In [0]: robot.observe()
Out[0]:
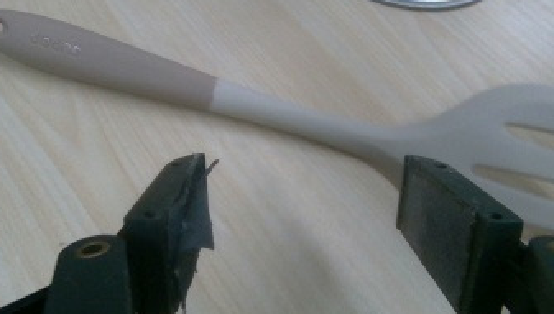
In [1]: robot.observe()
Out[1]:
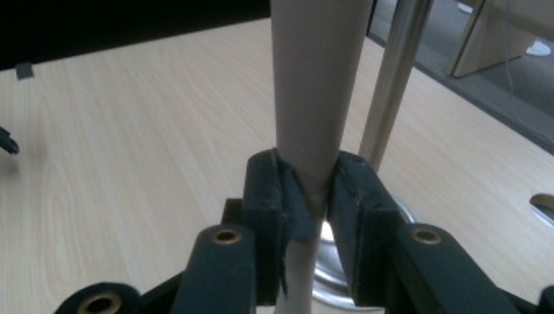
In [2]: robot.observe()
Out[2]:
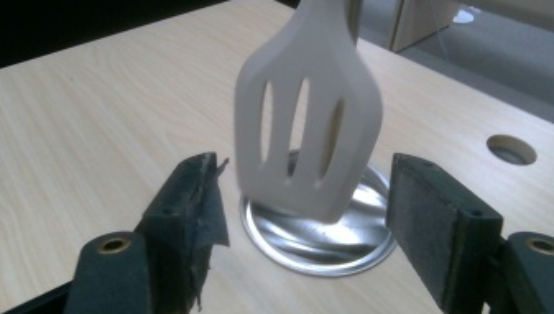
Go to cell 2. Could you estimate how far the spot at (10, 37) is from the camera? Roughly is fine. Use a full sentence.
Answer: Relative to the camera, the spot at (10, 37) sits at a depth of 0.53 m.
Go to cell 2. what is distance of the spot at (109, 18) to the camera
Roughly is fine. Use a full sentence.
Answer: The spot at (109, 18) appears at a camera distance of 0.59 m.
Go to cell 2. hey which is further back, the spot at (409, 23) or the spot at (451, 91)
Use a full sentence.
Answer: Measured from the camera, the farther of the spot at (409, 23) and the spot at (451, 91) is the spot at (409, 23).
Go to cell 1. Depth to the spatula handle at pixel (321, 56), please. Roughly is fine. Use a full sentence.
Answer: The distance between the camera and the spatula handle at pixel (321, 56) comes out to 0.07 m.
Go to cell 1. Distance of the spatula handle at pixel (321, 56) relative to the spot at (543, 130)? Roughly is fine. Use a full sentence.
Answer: The distance from the spot at (543, 130) to the spatula handle at pixel (321, 56) is 2.01 m.
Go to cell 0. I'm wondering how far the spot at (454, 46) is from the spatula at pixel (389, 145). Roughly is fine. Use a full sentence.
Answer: From the spatula at pixel (389, 145) to the spot at (454, 46) it is 0.08 m.
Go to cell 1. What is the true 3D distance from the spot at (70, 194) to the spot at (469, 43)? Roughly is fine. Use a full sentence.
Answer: The distance separating the spot at (70, 194) and the spot at (469, 43) is roughly 1.96 m.
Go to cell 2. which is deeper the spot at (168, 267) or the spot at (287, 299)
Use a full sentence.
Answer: As for the spot at (168, 267) and the spot at (287, 299), the farther away is the spot at (287, 299).
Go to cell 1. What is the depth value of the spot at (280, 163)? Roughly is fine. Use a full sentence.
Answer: From the lens, the spot at (280, 163) is about 0.09 m away.
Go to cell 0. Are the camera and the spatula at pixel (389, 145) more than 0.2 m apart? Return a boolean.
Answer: false
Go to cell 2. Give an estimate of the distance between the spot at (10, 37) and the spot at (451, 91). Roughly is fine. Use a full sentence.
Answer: Measured point to point, the spot at (10, 37) and the spot at (451, 91) are 0.64 m apart.
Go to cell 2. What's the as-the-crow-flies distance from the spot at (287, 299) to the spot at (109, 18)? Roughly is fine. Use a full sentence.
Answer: The spot at (109, 18) lies at a distance from the spot at (287, 299) of about 0.56 m.
